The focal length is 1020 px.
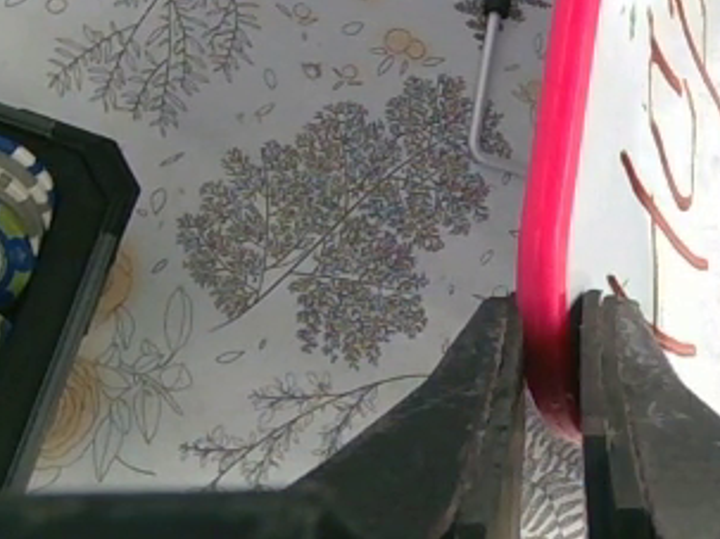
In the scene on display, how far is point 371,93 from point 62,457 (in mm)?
160

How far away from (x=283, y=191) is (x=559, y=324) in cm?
25.0

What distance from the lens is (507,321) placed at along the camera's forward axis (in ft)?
0.410

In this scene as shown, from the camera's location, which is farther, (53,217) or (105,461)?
(105,461)

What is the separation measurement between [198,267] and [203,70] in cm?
7.0

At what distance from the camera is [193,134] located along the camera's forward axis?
0.366 meters

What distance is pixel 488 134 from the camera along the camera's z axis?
396 mm

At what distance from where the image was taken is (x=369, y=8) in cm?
39.3

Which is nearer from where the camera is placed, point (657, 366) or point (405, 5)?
point (657, 366)

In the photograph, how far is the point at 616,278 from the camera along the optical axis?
0.512 feet

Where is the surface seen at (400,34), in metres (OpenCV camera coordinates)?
(0.016, -0.091, 0.394)

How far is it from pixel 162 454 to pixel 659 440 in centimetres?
27.4

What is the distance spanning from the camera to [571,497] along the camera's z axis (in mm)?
377

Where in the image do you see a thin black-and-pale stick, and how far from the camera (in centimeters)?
(493, 20), 40.3 centimeters

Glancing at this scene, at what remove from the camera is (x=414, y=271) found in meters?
0.377

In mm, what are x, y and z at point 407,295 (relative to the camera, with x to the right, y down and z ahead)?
(18, 9, 375)

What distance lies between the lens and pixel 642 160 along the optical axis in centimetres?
17.3

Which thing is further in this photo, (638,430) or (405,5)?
(405,5)
